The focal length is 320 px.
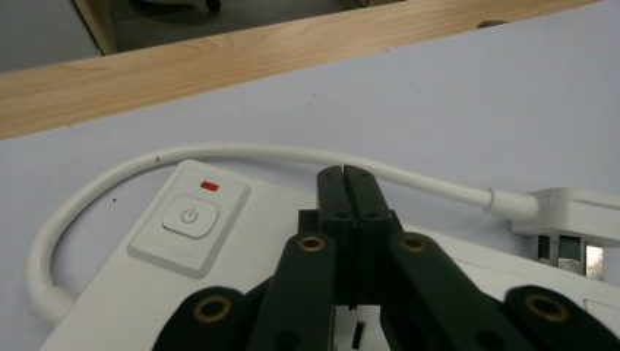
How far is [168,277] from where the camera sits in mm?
100

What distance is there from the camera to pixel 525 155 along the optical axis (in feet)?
0.56

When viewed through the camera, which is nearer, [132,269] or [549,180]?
[132,269]

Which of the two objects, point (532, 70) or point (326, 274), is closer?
point (326, 274)

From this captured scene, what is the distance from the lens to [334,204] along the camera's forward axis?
0.275ft

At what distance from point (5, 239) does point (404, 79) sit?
0.22 metres

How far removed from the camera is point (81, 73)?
0.23m

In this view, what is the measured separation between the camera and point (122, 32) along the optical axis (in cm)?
140.0

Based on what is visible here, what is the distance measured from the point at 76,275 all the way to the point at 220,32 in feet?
4.96

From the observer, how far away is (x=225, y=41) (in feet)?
0.86

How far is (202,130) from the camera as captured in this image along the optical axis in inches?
6.79

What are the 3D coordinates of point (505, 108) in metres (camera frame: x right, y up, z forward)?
(0.120, 0.041, 0.194)

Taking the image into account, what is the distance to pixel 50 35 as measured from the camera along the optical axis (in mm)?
1041

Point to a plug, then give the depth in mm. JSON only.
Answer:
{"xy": [571, 215], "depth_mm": 112}

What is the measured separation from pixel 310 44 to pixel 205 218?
0.669 ft

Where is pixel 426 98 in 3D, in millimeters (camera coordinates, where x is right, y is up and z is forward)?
(72, 48, 196)

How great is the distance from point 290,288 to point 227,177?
0.243 feet

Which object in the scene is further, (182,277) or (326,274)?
(182,277)
